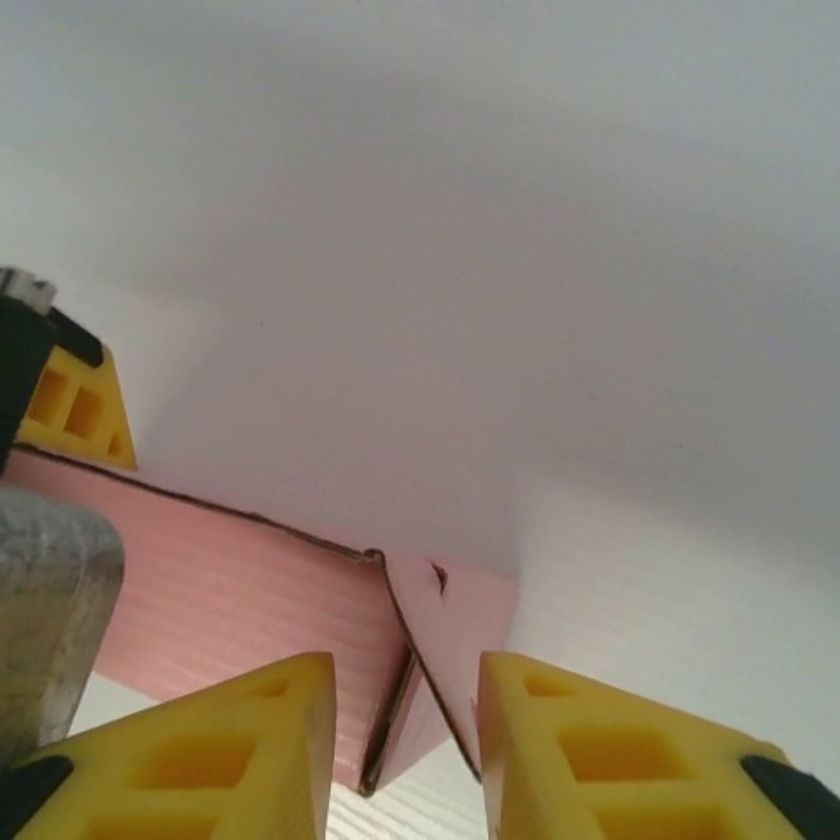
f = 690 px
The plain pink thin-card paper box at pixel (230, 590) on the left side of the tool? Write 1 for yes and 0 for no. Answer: 1
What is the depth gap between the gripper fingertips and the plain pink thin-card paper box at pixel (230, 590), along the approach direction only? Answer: 2.6 centimeters
